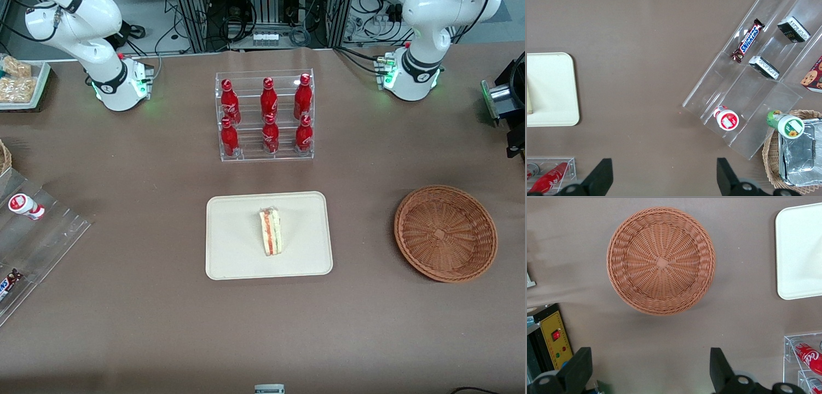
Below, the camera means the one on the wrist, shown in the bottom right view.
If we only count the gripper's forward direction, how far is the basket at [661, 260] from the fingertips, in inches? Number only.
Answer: 17.0
